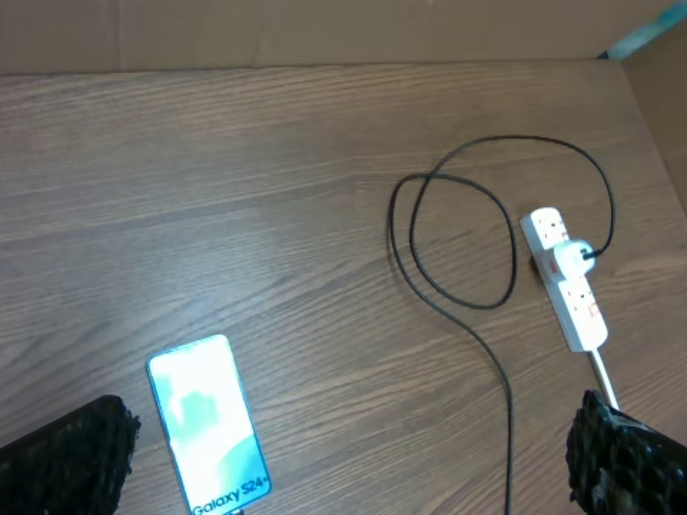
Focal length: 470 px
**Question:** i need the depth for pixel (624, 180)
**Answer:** around 807mm

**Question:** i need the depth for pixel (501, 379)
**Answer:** around 593mm

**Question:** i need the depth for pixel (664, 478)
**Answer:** around 69mm

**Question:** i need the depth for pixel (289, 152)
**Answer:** around 558mm

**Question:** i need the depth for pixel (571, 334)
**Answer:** around 643mm

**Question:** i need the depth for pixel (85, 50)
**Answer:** around 463mm

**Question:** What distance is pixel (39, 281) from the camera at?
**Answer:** around 425mm

